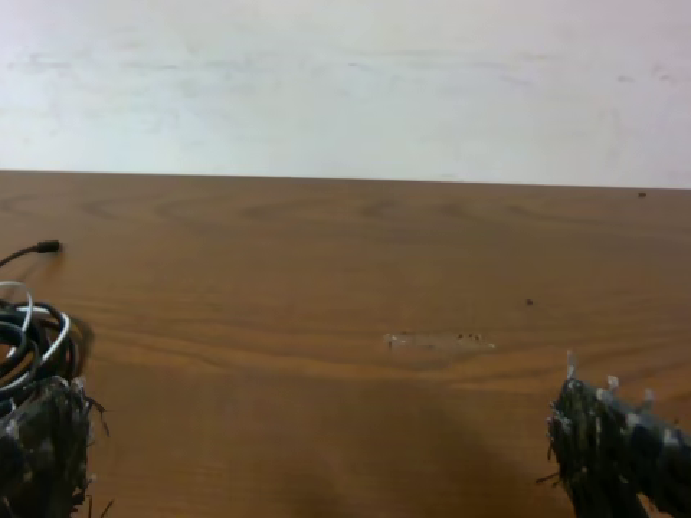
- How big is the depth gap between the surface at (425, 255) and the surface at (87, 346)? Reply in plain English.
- The gap is 0.121 metres.
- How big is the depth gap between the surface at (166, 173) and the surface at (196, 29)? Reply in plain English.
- The gap is 0.089 metres.
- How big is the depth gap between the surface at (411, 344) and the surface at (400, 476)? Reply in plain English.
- The gap is 0.091 metres.
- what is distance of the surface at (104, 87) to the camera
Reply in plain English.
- Close to 0.547 metres.
